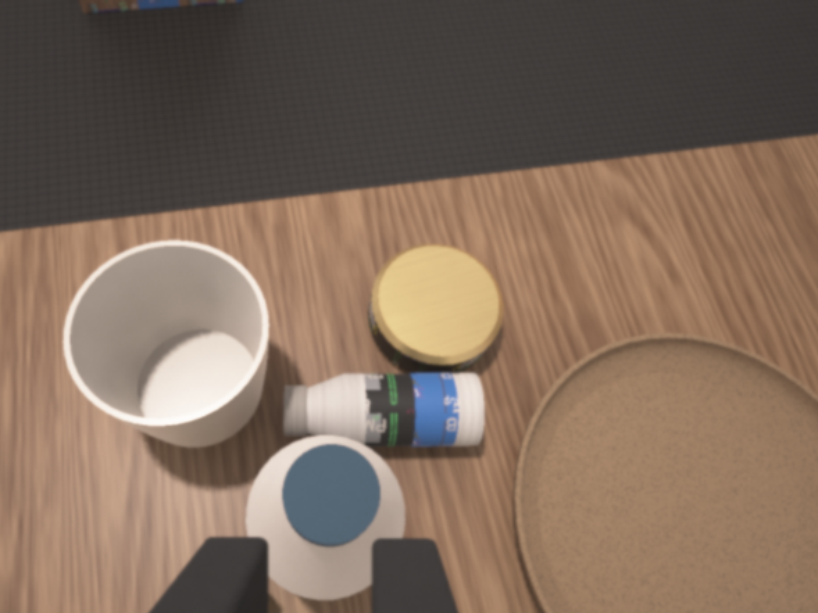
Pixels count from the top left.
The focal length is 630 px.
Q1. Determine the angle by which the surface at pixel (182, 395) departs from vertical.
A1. Approx. 90°.

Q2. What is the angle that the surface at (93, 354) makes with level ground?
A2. Approx. 85°.

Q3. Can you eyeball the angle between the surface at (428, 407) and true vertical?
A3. Approx. 79°.

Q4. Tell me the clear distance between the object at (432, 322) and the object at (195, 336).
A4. Approx. 72 mm.

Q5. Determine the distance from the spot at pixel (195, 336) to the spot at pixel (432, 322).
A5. Approx. 154 mm.

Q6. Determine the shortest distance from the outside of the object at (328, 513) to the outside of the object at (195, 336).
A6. Approx. 42 mm.

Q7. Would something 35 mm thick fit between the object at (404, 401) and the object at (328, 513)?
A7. No.

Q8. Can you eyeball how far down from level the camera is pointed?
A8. Approx. 64°.

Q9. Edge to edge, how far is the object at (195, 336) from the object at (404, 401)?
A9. Approx. 13 mm.

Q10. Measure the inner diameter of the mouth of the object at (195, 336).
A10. Approx. 93 mm.

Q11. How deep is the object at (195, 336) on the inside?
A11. Approx. 94 mm.

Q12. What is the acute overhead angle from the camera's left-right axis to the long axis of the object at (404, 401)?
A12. Approx. 3°.

